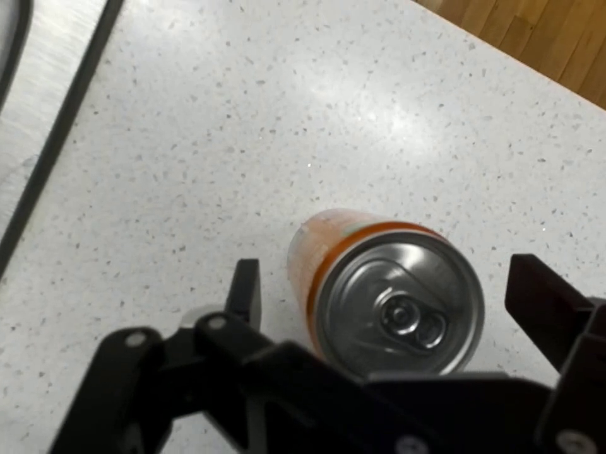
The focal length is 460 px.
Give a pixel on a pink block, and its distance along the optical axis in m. No pink block in view, so I can't say.
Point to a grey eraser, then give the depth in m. I can't answer that: there isn't a grey eraser in the photo.
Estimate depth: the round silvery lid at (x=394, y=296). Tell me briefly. Approximately 0.159 meters.
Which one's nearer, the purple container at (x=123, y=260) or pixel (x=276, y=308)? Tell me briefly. No purple container in view, so I can't say.
